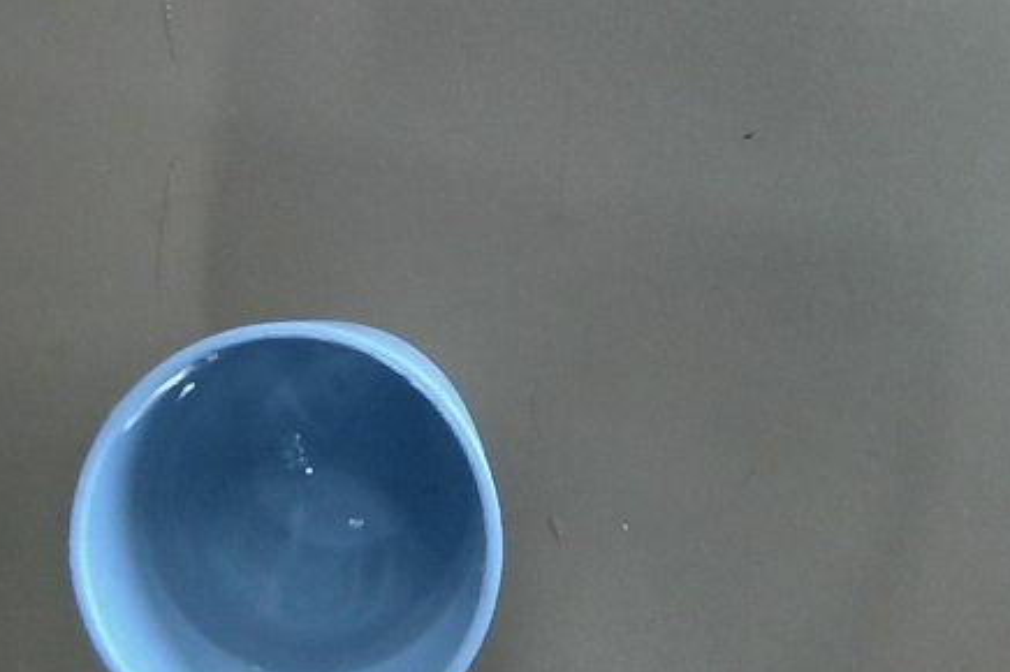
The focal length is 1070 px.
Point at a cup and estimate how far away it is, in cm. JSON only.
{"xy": [286, 534], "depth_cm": 27.5}
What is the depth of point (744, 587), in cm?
28.9
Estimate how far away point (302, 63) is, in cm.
29.9
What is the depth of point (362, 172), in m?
0.297
